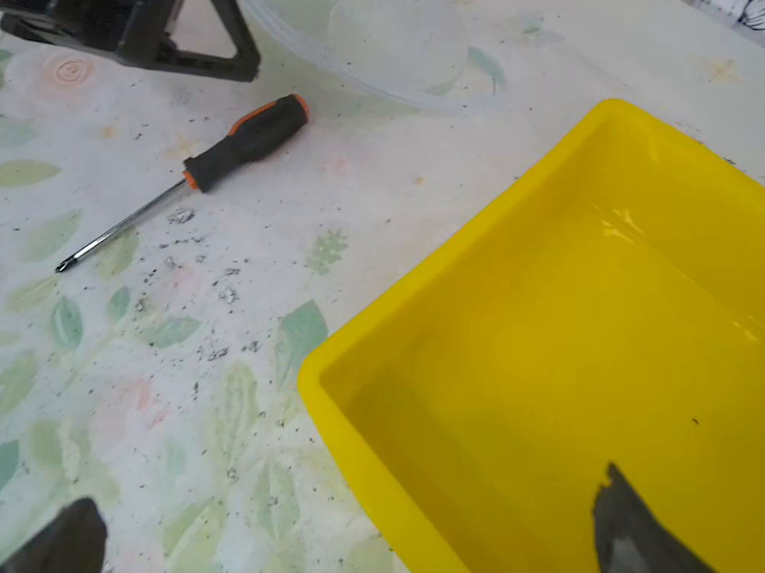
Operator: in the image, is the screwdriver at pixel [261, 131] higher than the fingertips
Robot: Yes
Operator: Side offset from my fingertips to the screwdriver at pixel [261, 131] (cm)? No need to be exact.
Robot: Left 6 centimeters
